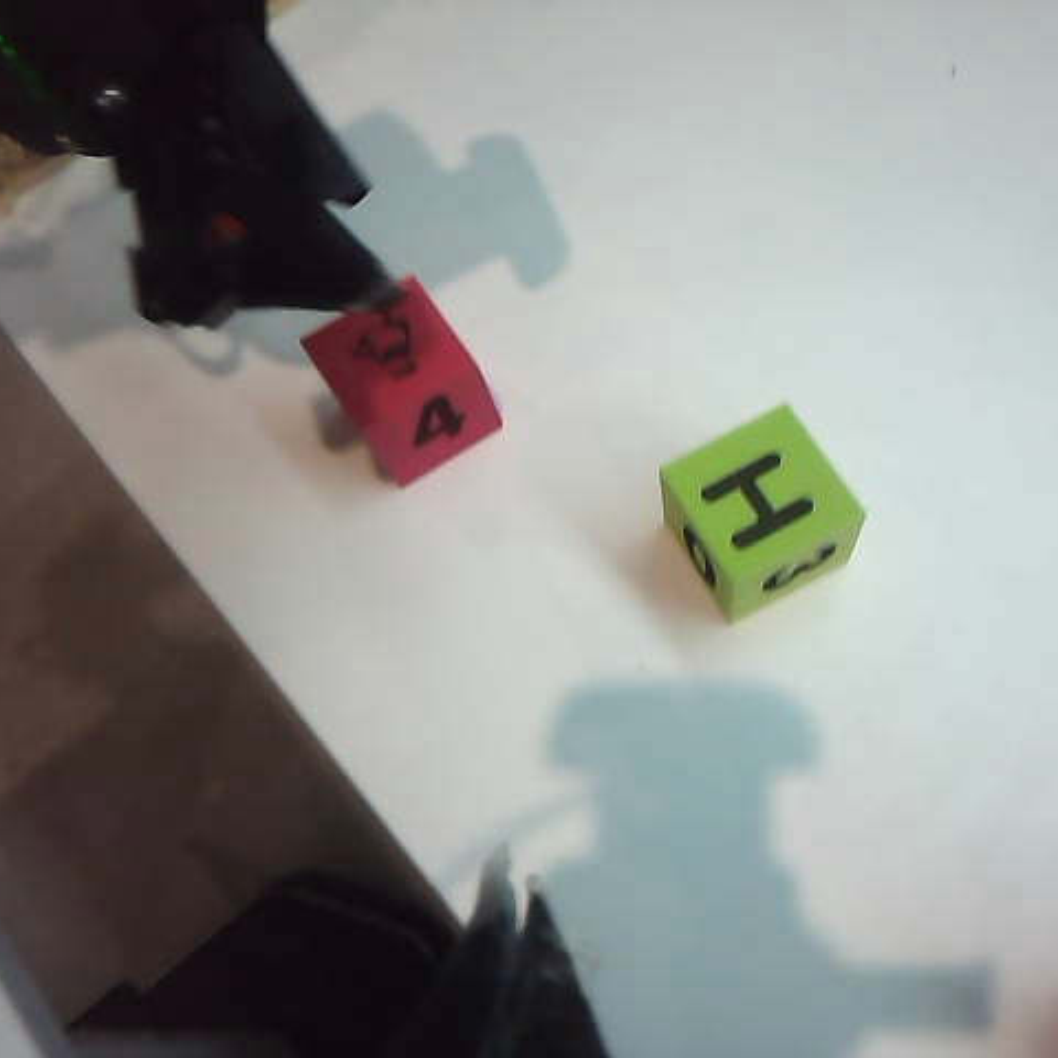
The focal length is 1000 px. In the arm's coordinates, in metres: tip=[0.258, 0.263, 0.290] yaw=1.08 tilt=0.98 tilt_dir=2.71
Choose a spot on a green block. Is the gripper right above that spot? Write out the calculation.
Green block: at (763, 516)
Spot straight below the gripper: (653, 967)
Error right in the image ≈ 0.038 m
Error up in the image ≈ 0.137 m
Image right, in the arm's axes = (cos(yaw), sin(yaw)) = (cos(1.08), sin(1.08)) = (0.471, 0.882)
Image up, in the arm's axes = (-sin(yaw), cos(yaw)) = (-0.882, 0.471)
Move = error right * image right + error up * image up = 0.038 * (0.471, 0.882) + 0.137 * (-0.882, 0.471) = (-0.103, 0.098) m
Target = tip + move = (0.258, 0.263) + (-0.103, 0.098) = (0.155, 0.361) m
Length of the move = sqrt((-0.103)^2 + 0.098^2) = 0.142 m
Lined up (within 0.02 m)? 0.142 >= 0.02, so no
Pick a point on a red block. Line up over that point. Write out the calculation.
Red block: at (395, 364)
Spot straight below the gripper: (653, 967)
Error right in the image ≈ -0.094 m
Error up in the image ≈ 0.199 m
Image right, in the arm's axes = (cos(yaw), sin(yaw)) = (cos(1.08), sin(1.08)) = (0.471, 0.882)
Image up, in the arm's axes = (-sin(yaw), cos(yaw)) = (-0.882, 0.471)
Move = error right * image right + error up * image up = -0.094 * (0.471, 0.882) + 0.199 * (-0.882, 0.471) = (-0.220, 0.011) m
Target = tip + move = (0.258, 0.263) + (-0.220, 0.011) = (0.038, 0.274) m
Length of the move = sqrt((-0.220)^2 + 0.011^2) = 0.220 m
Lined up before moving (within 0.02 m)? 0.220 >= 0.02, so no
